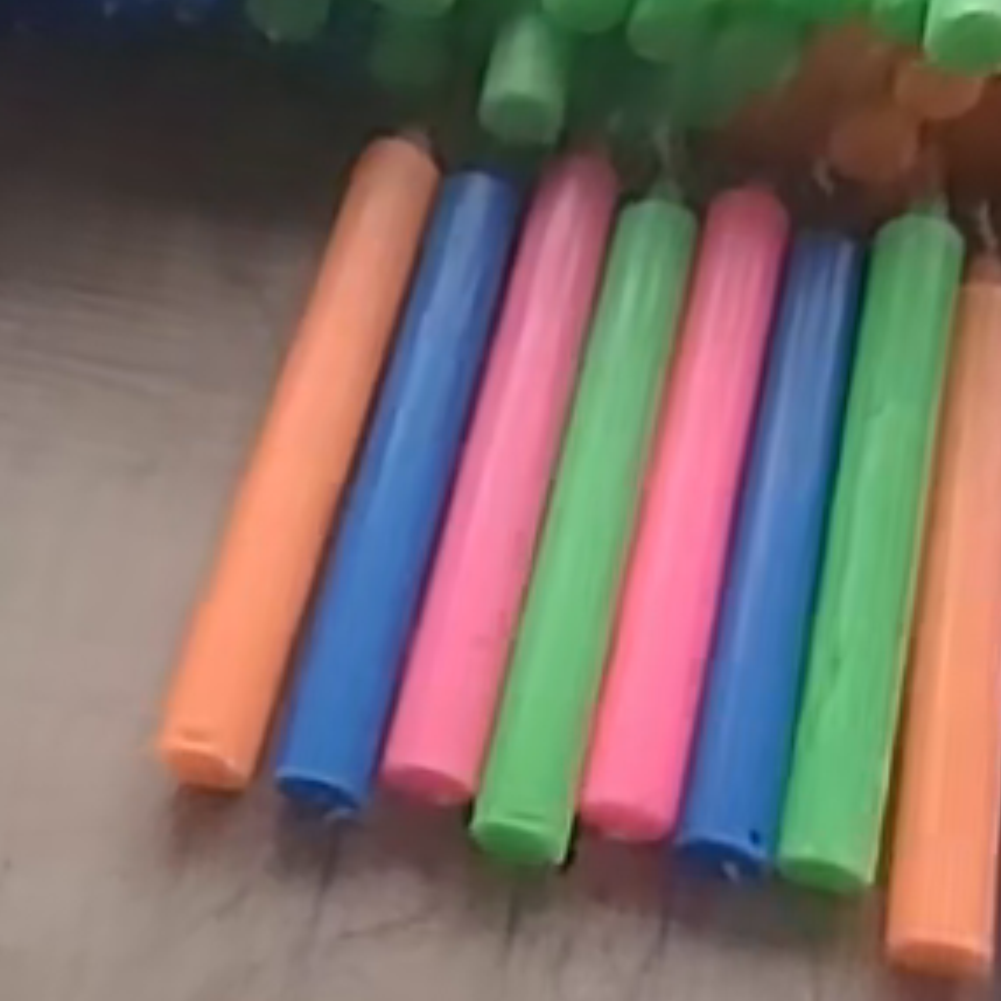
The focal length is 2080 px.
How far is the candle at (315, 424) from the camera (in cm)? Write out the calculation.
Edge pixels: (398, 137), (195, 786)
Real size ≈ 14.6 cm
Size in pixels = √((398 − 195)² + (786 − 137)²) = 680 px
Distance = focal length × real size ÷ size in pixels = 2080 × 14.6 ÷ 680 = 44.7 cm
